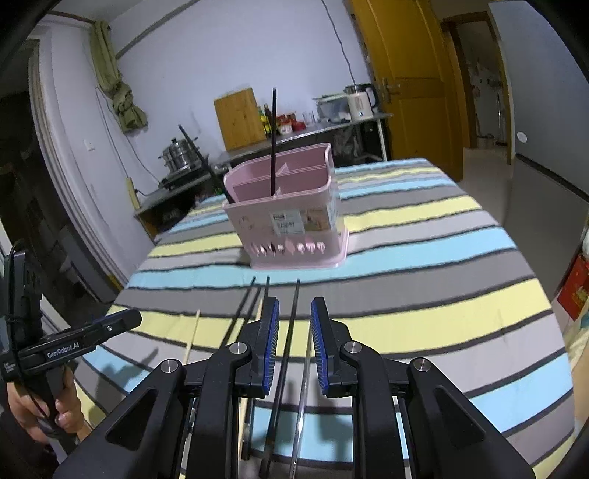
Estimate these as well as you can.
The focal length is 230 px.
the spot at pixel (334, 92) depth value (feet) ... 4.8
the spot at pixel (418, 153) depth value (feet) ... 4.8
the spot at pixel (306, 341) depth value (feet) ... 0.7
